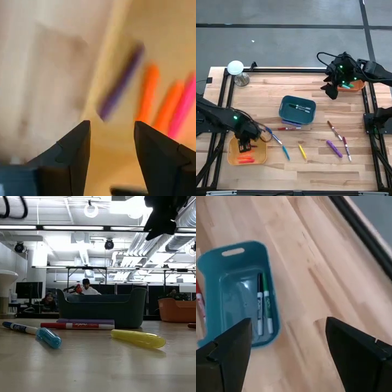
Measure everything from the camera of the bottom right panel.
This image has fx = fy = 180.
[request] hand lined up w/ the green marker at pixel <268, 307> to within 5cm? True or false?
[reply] false
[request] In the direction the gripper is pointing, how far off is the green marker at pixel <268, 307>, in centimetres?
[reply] ~23.8cm
